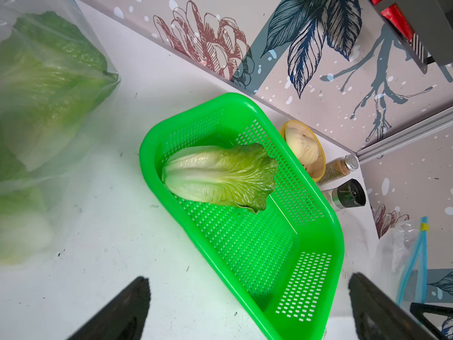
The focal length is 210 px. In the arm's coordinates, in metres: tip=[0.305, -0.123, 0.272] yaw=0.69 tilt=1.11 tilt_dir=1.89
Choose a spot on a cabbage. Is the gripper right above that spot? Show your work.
Cabbage: at (210, 173)
Spot straight below the gripper: (134, 289)
Gap right in the image ≈ 0.052 m
Gap up in the image ≈ 0.139 m
Image right, in the arm's axes = (cos(yaw), sin(yaw)) = (cos(0.69), sin(0.69)) = (0.771, 0.637)
Image up, in the arm's axes = (-sin(yaw), cos(yaw)) = (-0.637, 0.771)
Move = gap right · image right + gap up · image up = 0.052 · (0.771, 0.637) + 0.139 · (-0.637, 0.771) = (-0.048, 0.140) m
New position = tip + move = (0.305, -0.123) + (-0.048, 0.140) = (0.257, 0.017) m
Length of the move = √((-0.048)² + 0.140²) = 0.148 m
Lined up (within 0.02 m)? 0.148 ≥ 0.02, so no
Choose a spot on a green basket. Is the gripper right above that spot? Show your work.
Green basket: at (273, 253)
Spot straight below the gripper: (134, 289)
Gap right in the image ≈ 0.252 m
Gap up in the image ≈ 0.063 m
Image right, in the arm's axes = (cos(yaw), sin(yaw)) = (cos(0.69), sin(0.69)) = (0.771, 0.637)
Image up, in the arm's axes = (-sin(yaw), cos(yaw)) = (-0.637, 0.771)
Move = gap right · image right + gap up · image up = 0.252 · (0.771, 0.637) + 0.063 · (-0.637, 0.771) = (0.154, 0.209) m
New position = tip + move = (0.305, -0.123) + (0.154, 0.209) = (0.459, 0.086) m
Length of the move = √(0.154² + 0.209²) = 0.260 m
Lined up (within 0.02 m)? 0.260 ≥ 0.02, so no
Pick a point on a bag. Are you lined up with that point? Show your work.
Bag: at (35, 71)
Spot straight below the gripper: (134, 289)
Gap right in the image ≈ -0.159 m
Gap up in the image ≈ 0.182 m
Image right, in the arm's axes = (cos(yaw), sin(yaw)) = (cos(0.69), sin(0.69)) = (0.771, 0.637)
Image up, in the arm's axes = (-sin(yaw), cos(yaw)) = (-0.637, 0.771)
Move = gap right · image right + gap up · image up = -0.159 · (0.771, 0.637) + 0.182 · (-0.637, 0.771) = (-0.239, 0.039) m
New position = tip + move = (0.305, -0.123) + (-0.239, 0.039) = (0.066, -0.084) m
Length of the move = √((-0.239)² + 0.039²) = 0.242 m
Lined up (within 0.02 m)? 0.242 ≥ 0.02, so no
